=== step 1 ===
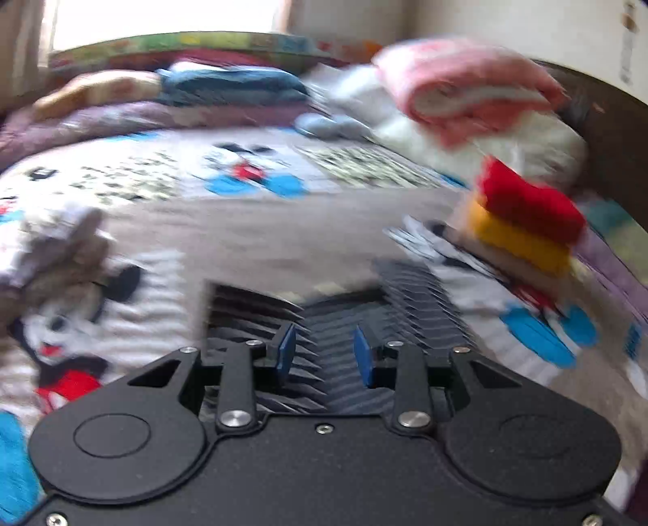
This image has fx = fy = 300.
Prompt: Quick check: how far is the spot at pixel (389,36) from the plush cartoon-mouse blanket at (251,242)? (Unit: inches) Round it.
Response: 69 inches

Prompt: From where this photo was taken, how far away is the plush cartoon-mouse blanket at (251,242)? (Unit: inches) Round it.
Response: 15 inches

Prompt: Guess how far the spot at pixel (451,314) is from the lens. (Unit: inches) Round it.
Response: 11 inches

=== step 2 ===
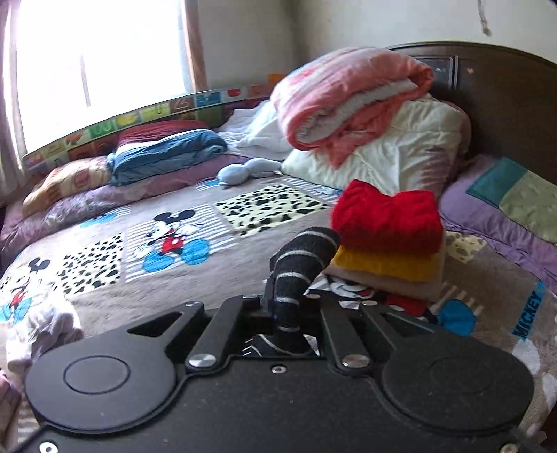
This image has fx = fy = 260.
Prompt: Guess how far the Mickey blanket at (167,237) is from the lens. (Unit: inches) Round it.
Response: 27 inches

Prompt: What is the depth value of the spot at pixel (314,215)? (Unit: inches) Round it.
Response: 27 inches

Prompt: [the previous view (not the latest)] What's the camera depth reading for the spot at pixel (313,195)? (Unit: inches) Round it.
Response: 21 inches

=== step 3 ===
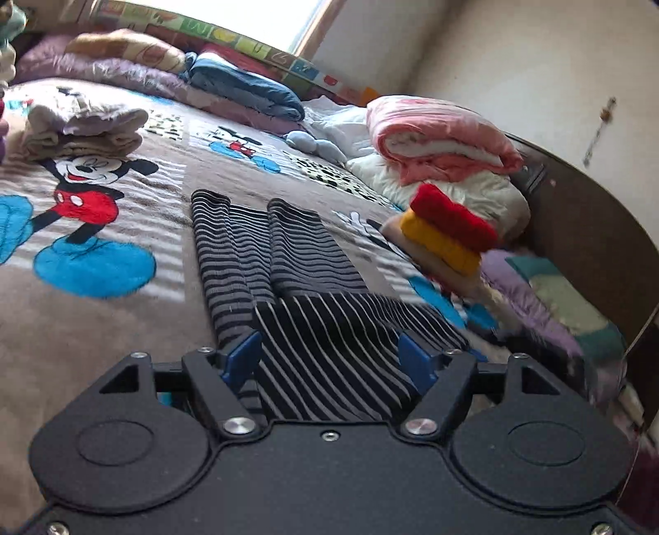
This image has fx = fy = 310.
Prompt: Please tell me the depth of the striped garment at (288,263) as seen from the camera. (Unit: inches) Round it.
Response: 12 inches

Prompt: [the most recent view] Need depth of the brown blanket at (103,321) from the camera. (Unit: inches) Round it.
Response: 6 inches

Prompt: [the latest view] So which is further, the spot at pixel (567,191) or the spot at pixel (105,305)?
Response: the spot at pixel (567,191)

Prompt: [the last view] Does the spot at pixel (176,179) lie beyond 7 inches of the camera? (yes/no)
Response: yes

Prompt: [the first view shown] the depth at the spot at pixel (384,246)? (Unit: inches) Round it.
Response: 17 inches

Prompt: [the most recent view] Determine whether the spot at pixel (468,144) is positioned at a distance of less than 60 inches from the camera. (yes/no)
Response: yes

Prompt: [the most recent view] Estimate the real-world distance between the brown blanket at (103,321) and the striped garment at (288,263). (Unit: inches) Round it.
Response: 8 inches

